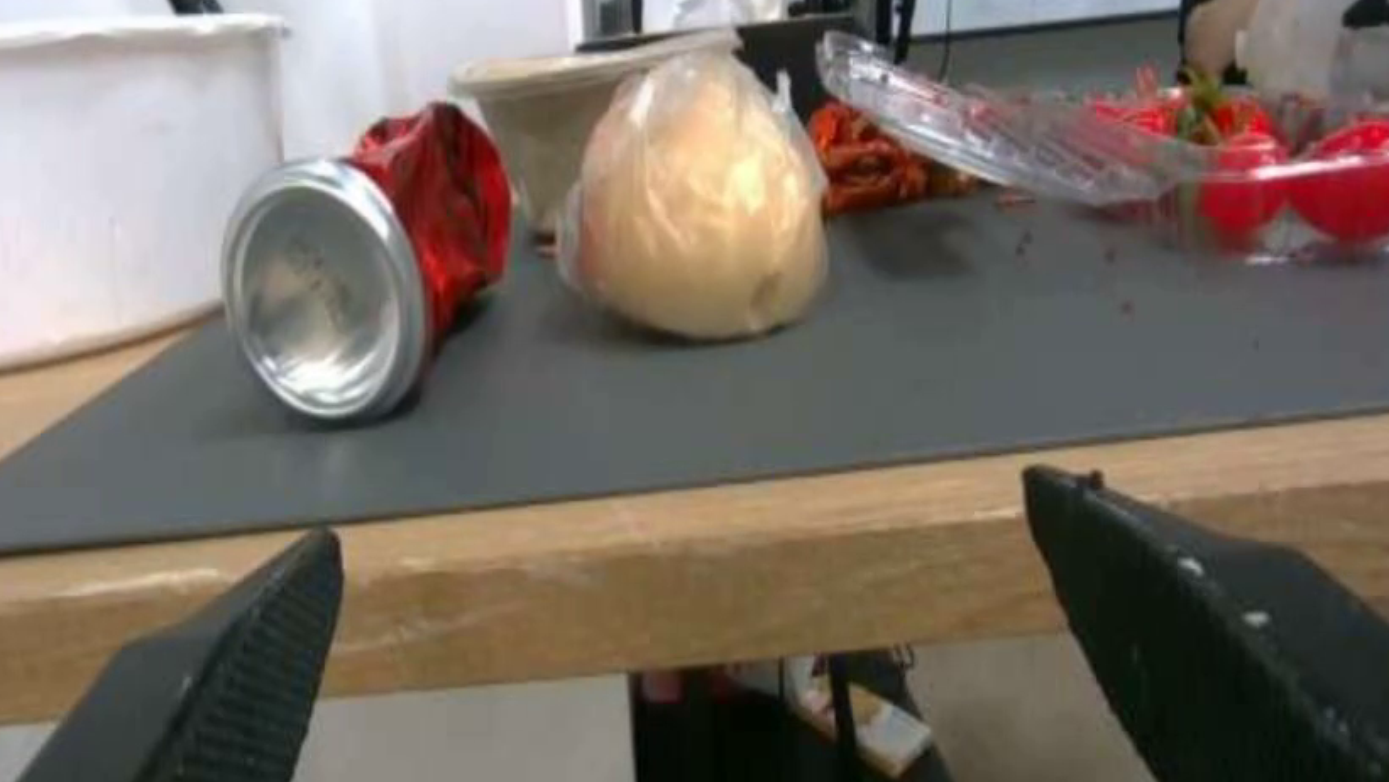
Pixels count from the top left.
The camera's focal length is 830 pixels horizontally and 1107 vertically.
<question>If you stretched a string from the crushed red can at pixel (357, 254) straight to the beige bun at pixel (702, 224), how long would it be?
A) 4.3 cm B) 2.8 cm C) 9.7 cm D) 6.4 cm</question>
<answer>C</answer>
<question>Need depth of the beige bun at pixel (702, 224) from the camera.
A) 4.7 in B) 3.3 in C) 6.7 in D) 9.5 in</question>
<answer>D</answer>
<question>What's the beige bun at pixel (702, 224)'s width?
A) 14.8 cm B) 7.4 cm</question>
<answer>B</answer>
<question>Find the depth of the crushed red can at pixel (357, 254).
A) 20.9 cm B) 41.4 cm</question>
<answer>A</answer>
